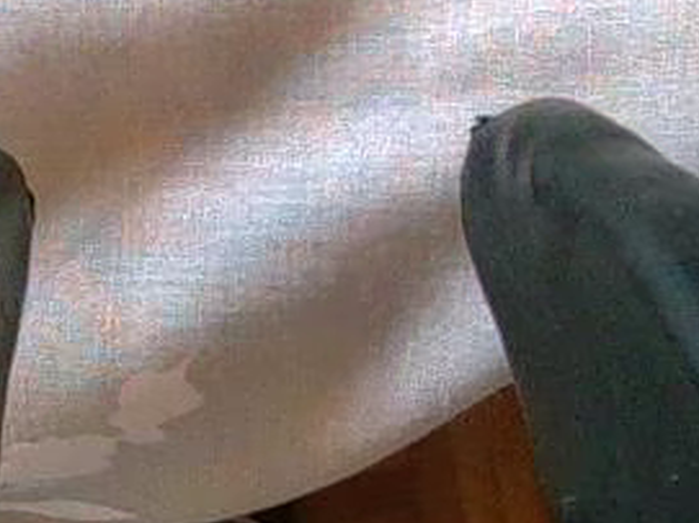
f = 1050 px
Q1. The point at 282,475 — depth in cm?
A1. 17.4

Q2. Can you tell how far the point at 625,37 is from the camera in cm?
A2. 13.5

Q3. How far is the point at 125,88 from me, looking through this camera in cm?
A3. 13.4

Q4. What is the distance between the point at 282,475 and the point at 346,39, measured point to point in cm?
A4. 7.7

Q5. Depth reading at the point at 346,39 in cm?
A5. 13.6

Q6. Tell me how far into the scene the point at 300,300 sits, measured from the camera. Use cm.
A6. 14.9

